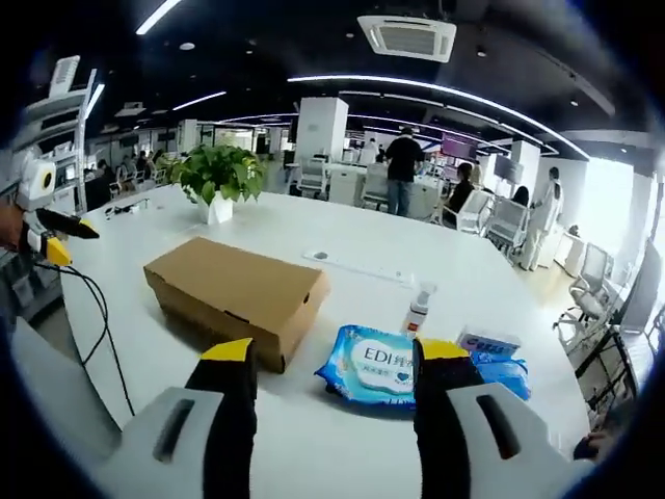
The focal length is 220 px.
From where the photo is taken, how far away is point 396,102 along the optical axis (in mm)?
4676

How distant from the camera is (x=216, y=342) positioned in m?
0.286

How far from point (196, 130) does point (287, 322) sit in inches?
287.36

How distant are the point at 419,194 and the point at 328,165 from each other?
4.671 ft

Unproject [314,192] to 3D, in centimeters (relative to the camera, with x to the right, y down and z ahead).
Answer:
(-30.7, -86.0, 348.4)

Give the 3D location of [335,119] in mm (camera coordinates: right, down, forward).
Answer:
(46, -3125, 4762)

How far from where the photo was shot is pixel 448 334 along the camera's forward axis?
0.353m

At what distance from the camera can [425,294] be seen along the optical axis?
28.6cm

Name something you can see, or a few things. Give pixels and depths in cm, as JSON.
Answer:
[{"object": "small white box", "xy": [488, 341], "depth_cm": 25.7}, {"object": "blue wipes pack", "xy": [379, 366], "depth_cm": 24.9}, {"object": "small spray bottle", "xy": [418, 309], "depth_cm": 29.2}]

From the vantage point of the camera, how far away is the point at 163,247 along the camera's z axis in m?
0.525

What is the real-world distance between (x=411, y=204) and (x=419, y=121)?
3.978 m

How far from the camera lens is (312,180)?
3.342 metres

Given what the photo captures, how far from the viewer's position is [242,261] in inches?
13.61

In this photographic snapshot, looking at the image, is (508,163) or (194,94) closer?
(508,163)

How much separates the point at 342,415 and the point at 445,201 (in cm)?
288.3

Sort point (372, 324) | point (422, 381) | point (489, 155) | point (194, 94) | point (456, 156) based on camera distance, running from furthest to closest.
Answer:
point (489, 155) > point (194, 94) > point (456, 156) > point (372, 324) > point (422, 381)

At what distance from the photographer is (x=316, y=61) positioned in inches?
122.39

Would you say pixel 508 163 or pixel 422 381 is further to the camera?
pixel 508 163
